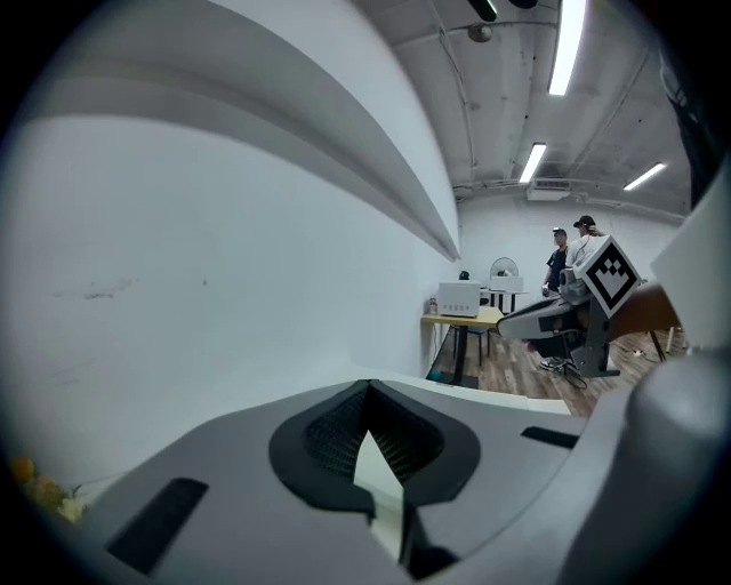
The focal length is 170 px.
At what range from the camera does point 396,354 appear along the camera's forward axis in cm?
90.6

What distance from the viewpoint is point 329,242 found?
0.482 m

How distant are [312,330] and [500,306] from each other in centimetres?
353.8

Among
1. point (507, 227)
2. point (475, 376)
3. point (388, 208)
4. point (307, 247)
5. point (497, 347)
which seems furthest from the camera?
point (507, 227)

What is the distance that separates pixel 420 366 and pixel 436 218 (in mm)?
1216

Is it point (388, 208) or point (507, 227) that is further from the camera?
point (507, 227)

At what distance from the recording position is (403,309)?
3.203 ft

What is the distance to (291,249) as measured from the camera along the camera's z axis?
379mm

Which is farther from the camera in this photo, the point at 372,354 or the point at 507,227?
the point at 507,227

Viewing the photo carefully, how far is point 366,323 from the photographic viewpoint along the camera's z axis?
2.119 feet

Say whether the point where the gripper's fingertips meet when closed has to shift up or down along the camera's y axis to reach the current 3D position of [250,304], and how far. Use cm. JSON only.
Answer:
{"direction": "up", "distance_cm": 2.9}

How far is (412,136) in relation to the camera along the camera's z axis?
2.335ft

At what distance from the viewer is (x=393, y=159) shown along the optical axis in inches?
22.26

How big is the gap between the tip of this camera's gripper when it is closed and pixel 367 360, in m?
0.582

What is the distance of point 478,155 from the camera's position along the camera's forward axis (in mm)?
2448

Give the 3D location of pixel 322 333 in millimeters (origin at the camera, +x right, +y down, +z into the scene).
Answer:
(-121, 113, 462)

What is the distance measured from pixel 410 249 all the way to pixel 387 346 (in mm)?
631

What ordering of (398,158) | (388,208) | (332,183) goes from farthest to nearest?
(388,208) > (398,158) > (332,183)

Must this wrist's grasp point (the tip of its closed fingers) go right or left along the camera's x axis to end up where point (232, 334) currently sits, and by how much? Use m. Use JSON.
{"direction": "left", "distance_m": 0.255}

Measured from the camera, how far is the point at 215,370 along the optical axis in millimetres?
234

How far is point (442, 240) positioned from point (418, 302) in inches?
50.72

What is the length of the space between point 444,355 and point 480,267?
125.02 inches

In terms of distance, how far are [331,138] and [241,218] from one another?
0.411 metres

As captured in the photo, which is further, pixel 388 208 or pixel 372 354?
pixel 388 208

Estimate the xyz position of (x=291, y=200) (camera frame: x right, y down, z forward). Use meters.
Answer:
(-0.181, -0.222, 0.370)

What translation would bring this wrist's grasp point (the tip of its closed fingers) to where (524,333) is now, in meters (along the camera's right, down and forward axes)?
(0.206, 0.002, 0.072)

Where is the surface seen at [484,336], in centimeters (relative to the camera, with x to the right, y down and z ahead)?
(205.1, 77.1, 260.9)
